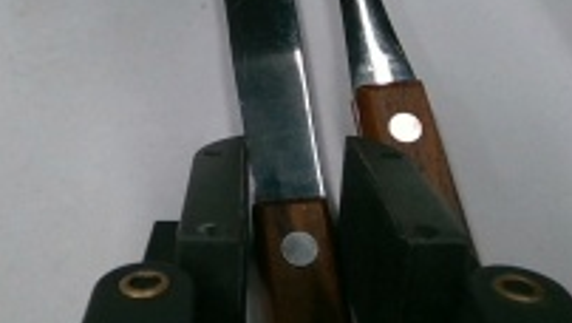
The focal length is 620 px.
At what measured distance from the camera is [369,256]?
7.8 centimetres

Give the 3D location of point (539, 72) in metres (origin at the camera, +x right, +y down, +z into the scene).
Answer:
(0.051, -0.018, 0.129)

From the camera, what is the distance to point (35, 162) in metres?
0.116

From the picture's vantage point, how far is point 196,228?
0.072 metres

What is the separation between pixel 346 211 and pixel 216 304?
26 mm

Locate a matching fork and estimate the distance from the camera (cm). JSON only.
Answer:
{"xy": [372, 41], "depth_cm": 12.6}

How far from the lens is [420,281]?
68 mm

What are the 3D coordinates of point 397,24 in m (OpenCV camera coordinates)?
(0.024, -0.029, 0.132)

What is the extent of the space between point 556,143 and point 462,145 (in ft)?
0.059

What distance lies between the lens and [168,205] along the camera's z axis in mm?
113

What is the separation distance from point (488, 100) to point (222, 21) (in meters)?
0.057

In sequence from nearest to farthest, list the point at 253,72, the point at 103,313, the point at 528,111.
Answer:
the point at 103,313, the point at 253,72, the point at 528,111

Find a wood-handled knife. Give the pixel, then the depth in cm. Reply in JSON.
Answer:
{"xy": [267, 41], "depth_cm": 11.3}

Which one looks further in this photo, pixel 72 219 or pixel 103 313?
pixel 72 219

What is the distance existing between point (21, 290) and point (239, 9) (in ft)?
0.223

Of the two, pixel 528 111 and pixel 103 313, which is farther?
pixel 528 111

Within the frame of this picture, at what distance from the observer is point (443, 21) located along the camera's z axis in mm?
133

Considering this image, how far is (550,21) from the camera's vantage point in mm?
135

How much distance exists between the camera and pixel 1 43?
0.125 meters
